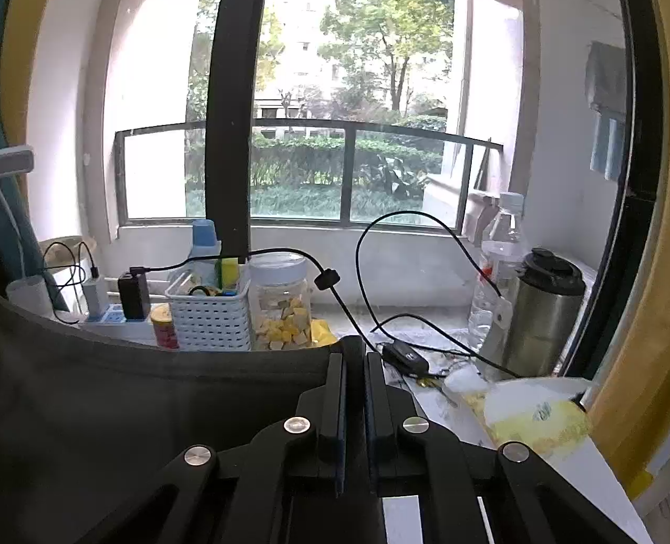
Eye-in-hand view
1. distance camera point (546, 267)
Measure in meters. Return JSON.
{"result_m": 0.289}
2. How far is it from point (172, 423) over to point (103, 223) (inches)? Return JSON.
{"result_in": 84.3}
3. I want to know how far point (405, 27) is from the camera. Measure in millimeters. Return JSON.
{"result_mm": 1630}
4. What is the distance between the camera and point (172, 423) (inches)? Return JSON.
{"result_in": 5.6}
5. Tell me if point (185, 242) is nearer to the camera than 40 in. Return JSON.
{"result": false}
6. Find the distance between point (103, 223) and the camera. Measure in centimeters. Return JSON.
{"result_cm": 169.5}
